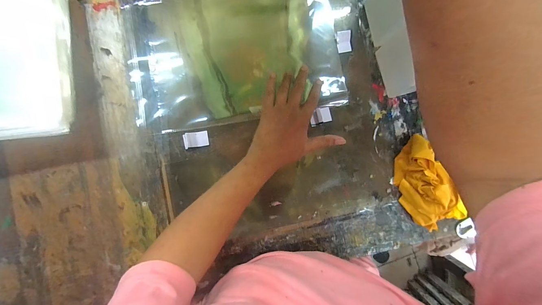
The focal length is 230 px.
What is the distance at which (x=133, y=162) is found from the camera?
1.334ft

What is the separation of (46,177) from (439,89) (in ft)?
1.83

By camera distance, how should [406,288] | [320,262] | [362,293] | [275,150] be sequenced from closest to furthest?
[362,293] → [320,262] → [275,150] → [406,288]

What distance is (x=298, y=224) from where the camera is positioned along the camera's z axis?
0.43 meters

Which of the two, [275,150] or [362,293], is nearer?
[362,293]

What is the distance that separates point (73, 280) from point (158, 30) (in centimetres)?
45.5

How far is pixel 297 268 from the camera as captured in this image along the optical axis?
0.32 meters

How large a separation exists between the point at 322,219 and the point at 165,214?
28.0 cm

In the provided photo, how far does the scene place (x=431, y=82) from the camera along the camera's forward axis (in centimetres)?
16.7

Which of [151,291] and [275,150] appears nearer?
[151,291]

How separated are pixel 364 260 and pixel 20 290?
62.5cm

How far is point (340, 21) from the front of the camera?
0.44m

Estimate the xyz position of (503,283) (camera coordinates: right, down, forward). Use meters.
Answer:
(0.171, 0.096, 0.172)

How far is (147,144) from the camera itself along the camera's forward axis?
0.41 metres

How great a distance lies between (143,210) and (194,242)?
150 millimetres

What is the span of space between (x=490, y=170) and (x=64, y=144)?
56.5 centimetres

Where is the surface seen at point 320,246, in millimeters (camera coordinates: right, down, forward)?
(90, 170, 422)

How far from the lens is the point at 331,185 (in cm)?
43.1

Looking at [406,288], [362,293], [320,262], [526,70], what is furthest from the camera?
[406,288]

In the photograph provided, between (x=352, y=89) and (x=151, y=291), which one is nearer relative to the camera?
(x=151, y=291)

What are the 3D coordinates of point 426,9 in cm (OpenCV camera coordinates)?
(9.1, -8.4, 13.7)

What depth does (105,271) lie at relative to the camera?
39.0cm

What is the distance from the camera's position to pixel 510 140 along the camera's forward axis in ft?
0.50
